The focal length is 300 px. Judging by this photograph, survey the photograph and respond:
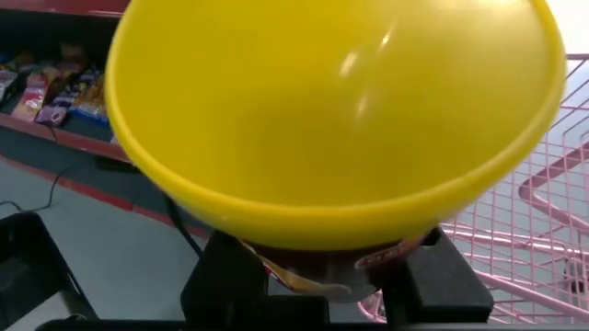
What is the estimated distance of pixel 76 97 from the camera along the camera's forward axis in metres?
0.89

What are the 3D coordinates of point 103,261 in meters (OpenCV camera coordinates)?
(-0.708, 0.360, 1.127)

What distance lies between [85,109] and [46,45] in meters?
0.49

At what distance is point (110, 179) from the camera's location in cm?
122.5

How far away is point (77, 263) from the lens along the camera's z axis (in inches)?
45.22

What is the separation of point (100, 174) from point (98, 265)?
1.202 ft

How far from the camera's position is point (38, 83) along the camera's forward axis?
3.034 feet

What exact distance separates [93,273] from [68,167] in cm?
49.8

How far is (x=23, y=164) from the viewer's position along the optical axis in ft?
4.57

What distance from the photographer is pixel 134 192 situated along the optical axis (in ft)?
3.83

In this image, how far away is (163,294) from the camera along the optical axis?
1.02m

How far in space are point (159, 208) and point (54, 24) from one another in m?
0.68

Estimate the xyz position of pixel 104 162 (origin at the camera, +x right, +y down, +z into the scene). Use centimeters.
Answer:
(-78.4, -1.4, 125.6)

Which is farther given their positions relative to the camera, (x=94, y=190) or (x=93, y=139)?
(x=94, y=190)

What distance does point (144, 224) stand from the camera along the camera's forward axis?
115.8 cm

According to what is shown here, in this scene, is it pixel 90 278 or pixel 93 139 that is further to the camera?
pixel 90 278

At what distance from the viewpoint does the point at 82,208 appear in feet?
4.15

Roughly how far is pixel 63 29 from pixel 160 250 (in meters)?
0.80

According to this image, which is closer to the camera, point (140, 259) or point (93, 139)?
point (93, 139)

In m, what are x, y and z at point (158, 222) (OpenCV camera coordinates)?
(-0.508, 0.215, 1.146)

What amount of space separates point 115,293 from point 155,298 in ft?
0.55
